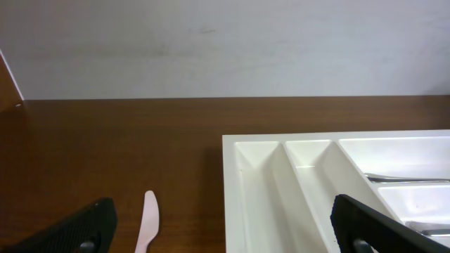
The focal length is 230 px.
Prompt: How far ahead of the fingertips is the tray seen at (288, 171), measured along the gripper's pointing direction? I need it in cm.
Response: The tray seen at (288, 171): 18.5 cm.

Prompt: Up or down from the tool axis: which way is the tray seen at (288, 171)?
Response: It's down in the gripper's frame.

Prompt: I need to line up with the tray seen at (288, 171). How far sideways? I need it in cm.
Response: Close to 8.6 cm right.

